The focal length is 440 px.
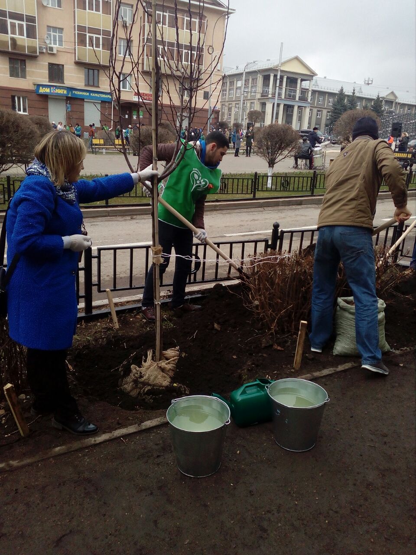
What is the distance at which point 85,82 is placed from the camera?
4100 centimetres

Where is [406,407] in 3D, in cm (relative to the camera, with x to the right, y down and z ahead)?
(149, 98, 327)

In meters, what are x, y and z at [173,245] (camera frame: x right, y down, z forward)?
(-0.36, -0.34, 4.62)

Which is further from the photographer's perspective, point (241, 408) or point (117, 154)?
point (117, 154)

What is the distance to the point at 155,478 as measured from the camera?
8.07 feet

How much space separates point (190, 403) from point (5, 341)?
1.33m

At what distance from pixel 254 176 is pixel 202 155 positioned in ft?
34.4

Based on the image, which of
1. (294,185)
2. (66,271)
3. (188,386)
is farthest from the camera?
(294,185)

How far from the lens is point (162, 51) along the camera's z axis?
3.06 m

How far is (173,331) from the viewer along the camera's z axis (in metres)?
4.23

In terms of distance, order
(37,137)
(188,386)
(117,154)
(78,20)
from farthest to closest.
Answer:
1. (78,20)
2. (117,154)
3. (37,137)
4. (188,386)

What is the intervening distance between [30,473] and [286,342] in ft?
7.87

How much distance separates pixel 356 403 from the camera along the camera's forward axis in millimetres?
3293

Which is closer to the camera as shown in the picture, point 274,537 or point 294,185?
point 274,537

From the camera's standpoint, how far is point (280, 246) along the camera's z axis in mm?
5258

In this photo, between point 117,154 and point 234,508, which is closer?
point 234,508

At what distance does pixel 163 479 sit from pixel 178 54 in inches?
97.9

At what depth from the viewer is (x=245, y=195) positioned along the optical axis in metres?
14.6

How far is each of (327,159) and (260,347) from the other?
92.7 ft

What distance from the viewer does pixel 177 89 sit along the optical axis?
329 cm

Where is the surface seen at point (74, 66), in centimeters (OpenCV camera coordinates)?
(-1240, -1960, 4044)

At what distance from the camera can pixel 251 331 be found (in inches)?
167

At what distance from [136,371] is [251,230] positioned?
727 centimetres
